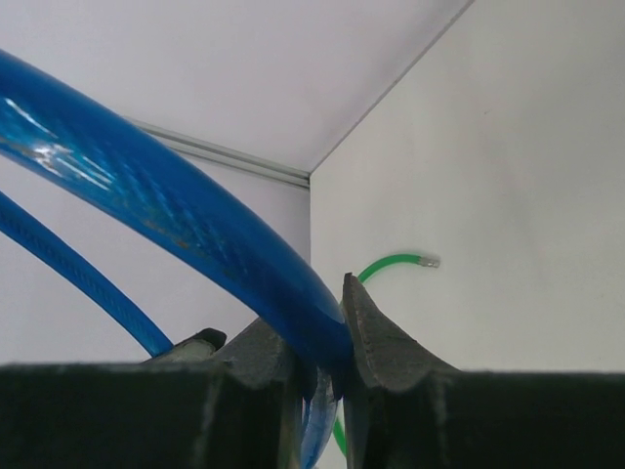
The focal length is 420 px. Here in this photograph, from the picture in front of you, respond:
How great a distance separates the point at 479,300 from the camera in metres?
0.44

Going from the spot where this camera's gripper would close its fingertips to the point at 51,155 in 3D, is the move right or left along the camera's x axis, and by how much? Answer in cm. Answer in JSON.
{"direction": "left", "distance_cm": 4.2}

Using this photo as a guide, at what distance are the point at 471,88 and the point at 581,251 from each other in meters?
0.27

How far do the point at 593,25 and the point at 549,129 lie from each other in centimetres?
10.2

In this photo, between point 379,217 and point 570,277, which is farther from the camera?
point 379,217

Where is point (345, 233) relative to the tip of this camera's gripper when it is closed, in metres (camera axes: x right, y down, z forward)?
(0.053, -0.020, 0.587)

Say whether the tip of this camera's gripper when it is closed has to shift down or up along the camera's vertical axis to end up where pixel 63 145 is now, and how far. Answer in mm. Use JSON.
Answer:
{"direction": "up", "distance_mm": 30}

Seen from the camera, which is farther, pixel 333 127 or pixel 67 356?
pixel 333 127

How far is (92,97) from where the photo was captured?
75.6 cm

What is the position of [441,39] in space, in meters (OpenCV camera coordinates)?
(0.188, -0.283, 0.600)

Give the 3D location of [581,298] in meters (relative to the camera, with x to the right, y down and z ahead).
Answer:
(0.229, 0.054, 0.345)

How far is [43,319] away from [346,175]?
0.54 meters

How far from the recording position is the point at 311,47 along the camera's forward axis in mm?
663

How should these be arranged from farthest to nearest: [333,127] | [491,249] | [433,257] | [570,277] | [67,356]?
[333,127] → [67,356] → [433,257] → [491,249] → [570,277]

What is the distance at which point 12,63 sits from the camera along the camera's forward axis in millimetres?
61

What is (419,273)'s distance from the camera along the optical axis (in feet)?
1.77

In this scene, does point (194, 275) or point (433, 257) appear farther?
point (194, 275)

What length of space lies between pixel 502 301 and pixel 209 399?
1.420 feet

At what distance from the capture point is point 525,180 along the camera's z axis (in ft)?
1.38

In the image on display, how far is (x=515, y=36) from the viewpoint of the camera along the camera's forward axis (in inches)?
18.66

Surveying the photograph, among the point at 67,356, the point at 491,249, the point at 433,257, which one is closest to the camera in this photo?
the point at 491,249

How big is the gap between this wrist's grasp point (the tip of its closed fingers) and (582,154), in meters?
0.34

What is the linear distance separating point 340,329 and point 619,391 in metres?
0.06

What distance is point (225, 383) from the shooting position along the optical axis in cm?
3.8

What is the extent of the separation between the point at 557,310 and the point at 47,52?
0.79 meters

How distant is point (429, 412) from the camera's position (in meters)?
0.04

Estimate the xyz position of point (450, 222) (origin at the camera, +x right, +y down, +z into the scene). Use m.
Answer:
(0.169, -0.015, 0.506)
